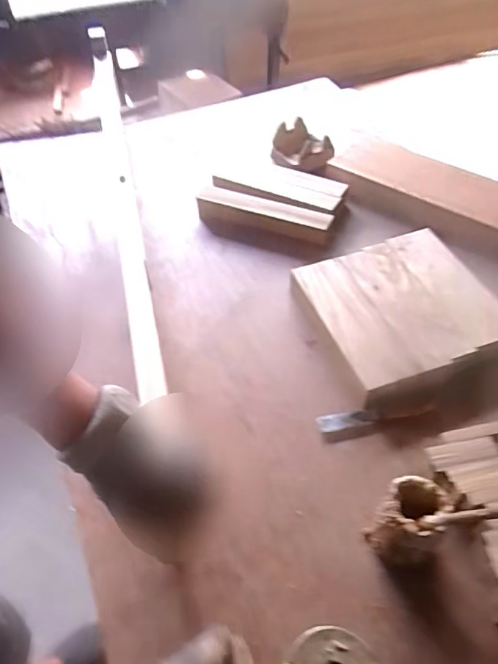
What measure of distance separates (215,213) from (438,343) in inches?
18.54

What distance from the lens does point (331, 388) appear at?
66.7 cm

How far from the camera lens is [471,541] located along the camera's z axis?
0.519 metres

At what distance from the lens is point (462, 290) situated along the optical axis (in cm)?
71.0

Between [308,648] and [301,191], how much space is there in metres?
0.714

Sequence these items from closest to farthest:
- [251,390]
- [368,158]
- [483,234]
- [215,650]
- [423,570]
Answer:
[215,650], [423,570], [251,390], [483,234], [368,158]

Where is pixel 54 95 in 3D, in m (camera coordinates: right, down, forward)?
(-0.901, -1.081, 2.440)

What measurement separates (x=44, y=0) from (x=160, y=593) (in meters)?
1.977

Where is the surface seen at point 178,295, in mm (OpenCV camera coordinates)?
(-114, -55, 821)

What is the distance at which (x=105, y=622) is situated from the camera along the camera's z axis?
485mm

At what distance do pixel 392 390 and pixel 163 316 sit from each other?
368 millimetres

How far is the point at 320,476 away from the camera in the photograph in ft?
1.917

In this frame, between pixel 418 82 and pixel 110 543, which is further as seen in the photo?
pixel 418 82

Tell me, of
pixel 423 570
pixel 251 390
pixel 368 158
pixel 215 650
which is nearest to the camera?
pixel 215 650

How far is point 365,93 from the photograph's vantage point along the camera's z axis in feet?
7.741

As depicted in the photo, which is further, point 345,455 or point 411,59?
point 411,59

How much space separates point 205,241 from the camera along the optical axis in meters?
0.916

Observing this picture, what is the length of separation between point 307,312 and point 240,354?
124 mm

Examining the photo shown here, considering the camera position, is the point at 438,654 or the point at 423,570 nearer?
the point at 438,654

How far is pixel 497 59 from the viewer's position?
2194 mm

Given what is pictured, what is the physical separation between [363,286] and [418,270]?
0.309 feet

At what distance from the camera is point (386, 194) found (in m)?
0.895

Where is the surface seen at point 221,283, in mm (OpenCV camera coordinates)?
(-45, -75, 832)
